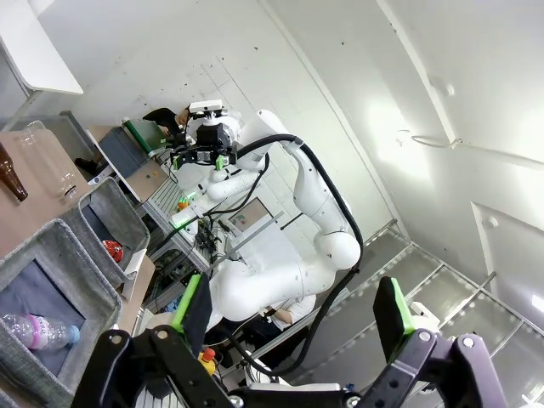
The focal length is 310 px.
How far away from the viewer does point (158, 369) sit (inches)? approximately 3.7 inches
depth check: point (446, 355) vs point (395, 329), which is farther point (395, 329)
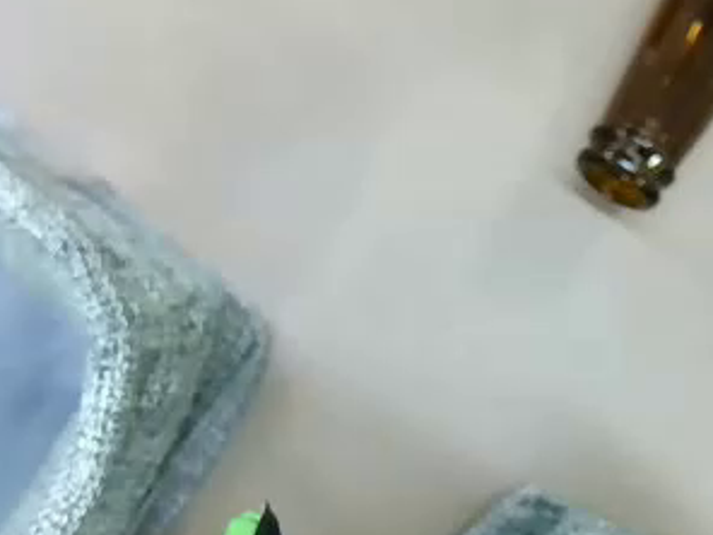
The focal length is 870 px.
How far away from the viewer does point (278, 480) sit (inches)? approximately 8.7 inches
